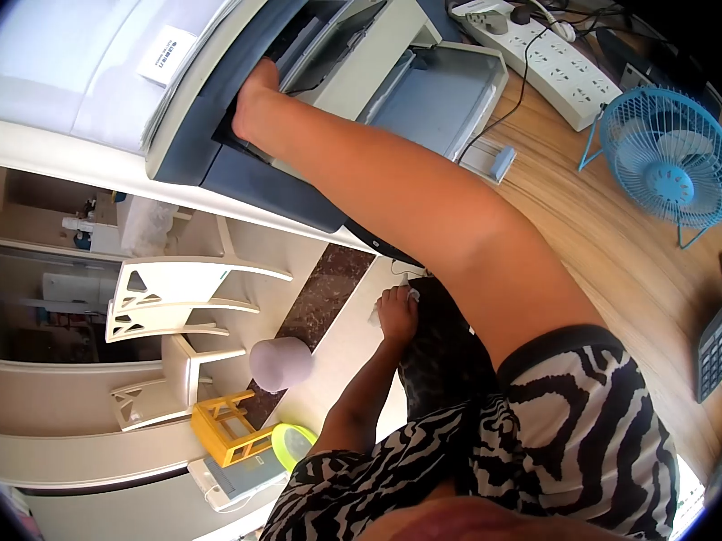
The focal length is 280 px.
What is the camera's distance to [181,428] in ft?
4.00

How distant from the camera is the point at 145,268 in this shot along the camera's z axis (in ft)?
2.84

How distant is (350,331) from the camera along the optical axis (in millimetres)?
1305

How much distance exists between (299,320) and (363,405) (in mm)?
1103

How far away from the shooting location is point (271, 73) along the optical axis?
0.724 ft

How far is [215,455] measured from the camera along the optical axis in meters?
1.14

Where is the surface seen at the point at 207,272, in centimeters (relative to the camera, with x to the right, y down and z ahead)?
(-72.2, 1.3, 116.7)

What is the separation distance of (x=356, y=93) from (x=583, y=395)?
0.35 metres

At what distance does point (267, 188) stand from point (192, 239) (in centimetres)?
132.0

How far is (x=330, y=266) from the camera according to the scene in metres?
1.39

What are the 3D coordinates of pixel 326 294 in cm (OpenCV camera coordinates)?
(-17.2, 12.0, 139.6)

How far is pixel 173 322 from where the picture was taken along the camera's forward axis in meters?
1.39

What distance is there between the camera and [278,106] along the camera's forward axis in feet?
0.65

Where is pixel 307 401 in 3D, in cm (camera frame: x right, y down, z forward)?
(-29.6, 73.8, 142.3)

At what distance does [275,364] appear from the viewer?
1.23 meters
